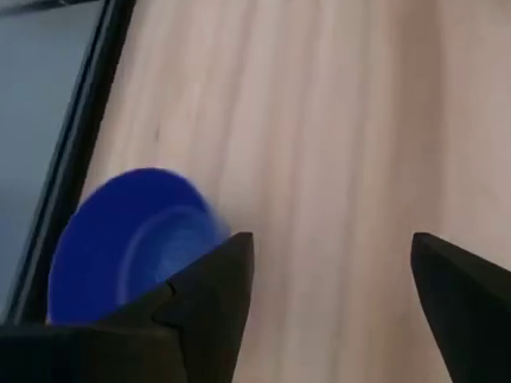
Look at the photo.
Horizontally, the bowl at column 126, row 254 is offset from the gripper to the left.
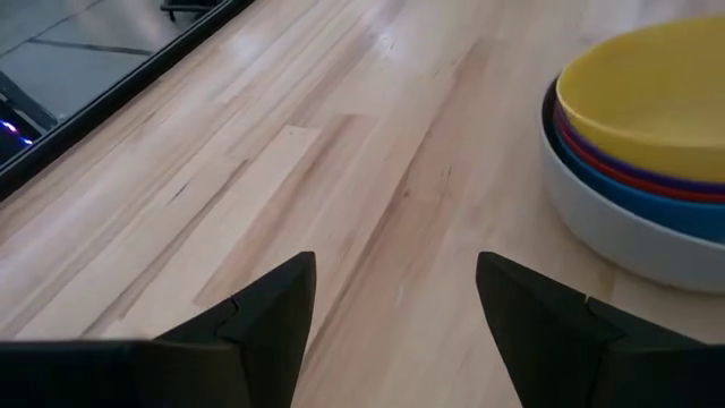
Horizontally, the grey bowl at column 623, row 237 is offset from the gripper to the right.
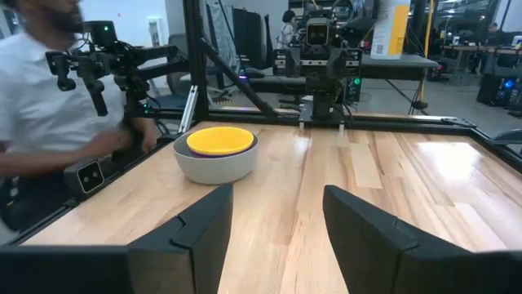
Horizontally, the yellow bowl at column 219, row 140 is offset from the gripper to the left.
